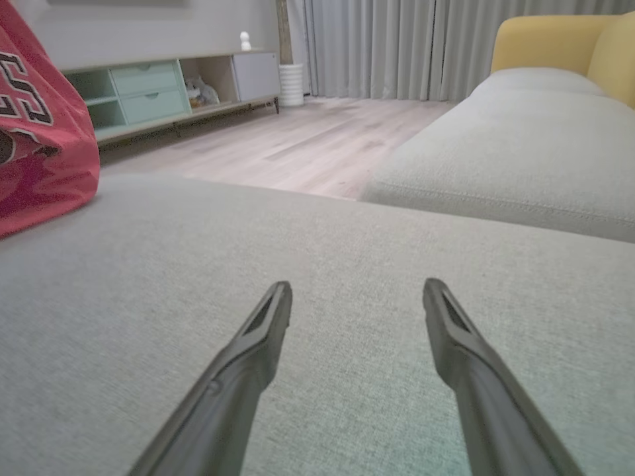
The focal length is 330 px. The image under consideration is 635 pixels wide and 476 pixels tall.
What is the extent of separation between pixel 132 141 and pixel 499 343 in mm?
2748

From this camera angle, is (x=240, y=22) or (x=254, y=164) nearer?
(x=254, y=164)

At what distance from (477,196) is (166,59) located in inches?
86.92

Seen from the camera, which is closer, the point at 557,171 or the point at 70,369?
the point at 70,369

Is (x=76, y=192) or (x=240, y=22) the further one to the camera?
(x=240, y=22)

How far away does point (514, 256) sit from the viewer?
0.230 metres

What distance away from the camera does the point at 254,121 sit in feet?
9.149

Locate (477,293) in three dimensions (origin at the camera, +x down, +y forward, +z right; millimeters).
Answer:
(34, 192, 100)

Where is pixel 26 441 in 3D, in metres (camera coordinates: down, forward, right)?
(0.091, 0.146, -0.131)

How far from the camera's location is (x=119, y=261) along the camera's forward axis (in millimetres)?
271

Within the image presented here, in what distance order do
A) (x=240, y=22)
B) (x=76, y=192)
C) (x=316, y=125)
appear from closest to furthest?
(x=76, y=192) < (x=316, y=125) < (x=240, y=22)

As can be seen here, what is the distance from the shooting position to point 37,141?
1.096ft

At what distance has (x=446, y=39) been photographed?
9.915 feet

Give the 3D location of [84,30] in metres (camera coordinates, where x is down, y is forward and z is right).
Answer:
(-1.187, 2.035, -1.332)

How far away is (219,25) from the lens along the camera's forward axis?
277.5 centimetres

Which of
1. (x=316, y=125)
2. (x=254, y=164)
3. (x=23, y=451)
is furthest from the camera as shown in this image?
(x=316, y=125)

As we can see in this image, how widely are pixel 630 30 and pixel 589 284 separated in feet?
5.859

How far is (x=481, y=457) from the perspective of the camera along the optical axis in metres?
0.057

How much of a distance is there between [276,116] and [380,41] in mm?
1384

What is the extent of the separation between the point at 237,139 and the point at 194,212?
208.8 centimetres

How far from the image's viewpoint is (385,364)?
15.3 centimetres

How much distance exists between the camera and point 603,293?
18.3 centimetres

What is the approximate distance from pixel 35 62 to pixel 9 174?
120 mm
